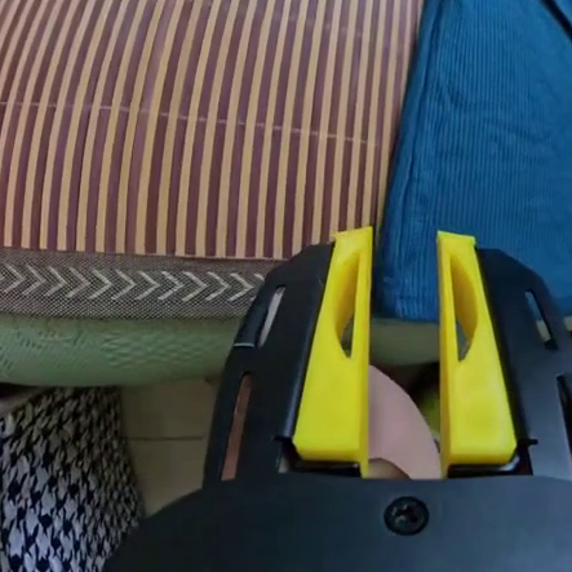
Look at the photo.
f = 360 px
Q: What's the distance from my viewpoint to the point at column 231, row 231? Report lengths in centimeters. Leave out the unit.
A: 22.8
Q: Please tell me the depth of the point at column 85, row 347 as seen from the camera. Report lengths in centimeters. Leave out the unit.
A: 23.3
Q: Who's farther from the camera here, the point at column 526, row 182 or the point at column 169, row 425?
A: point at column 169, row 425
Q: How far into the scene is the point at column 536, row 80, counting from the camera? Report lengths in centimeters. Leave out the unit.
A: 25.9
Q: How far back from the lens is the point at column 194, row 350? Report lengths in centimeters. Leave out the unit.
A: 25.5
